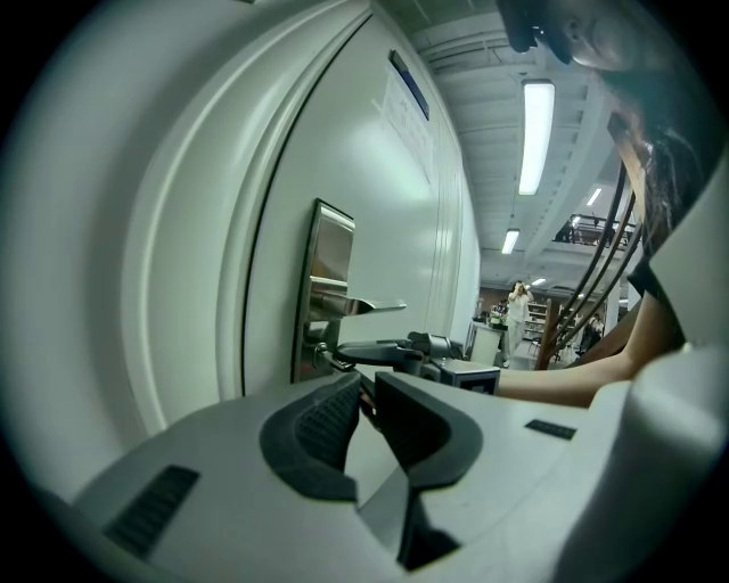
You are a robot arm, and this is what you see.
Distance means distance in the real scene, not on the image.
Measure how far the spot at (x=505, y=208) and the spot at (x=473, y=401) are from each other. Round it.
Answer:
306 centimeters
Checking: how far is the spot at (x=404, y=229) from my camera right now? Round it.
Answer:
39 centimeters
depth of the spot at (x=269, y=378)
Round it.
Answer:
18 centimeters
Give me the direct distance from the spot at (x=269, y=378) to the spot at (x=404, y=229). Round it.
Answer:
39 centimeters
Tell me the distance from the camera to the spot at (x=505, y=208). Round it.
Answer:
199 centimeters
